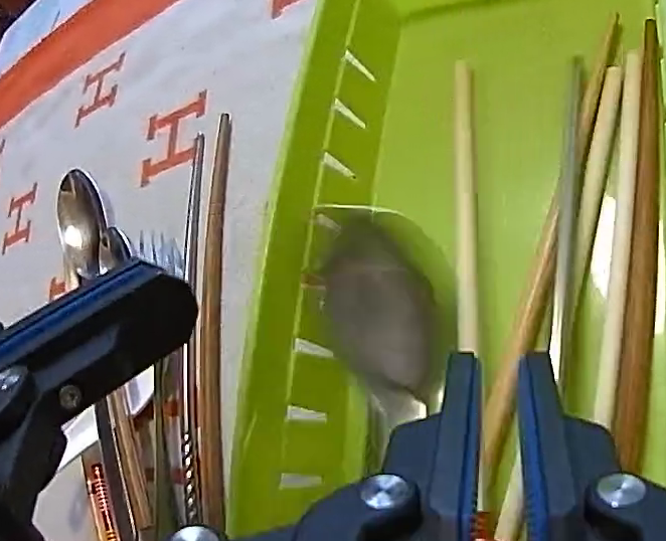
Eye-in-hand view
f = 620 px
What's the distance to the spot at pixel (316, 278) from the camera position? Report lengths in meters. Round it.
about 0.19 m
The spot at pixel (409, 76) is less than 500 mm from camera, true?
yes
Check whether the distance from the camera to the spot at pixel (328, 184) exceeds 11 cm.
yes
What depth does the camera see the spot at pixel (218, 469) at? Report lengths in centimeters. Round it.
about 23 cm
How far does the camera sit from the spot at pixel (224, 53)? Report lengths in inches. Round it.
about 12 in
